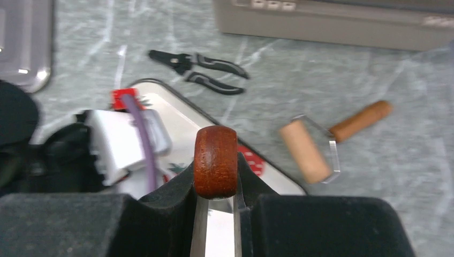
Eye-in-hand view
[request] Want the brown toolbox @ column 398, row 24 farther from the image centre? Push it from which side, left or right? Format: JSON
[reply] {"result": "left"}
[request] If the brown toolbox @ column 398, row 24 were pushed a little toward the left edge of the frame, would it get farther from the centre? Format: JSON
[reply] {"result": "no"}
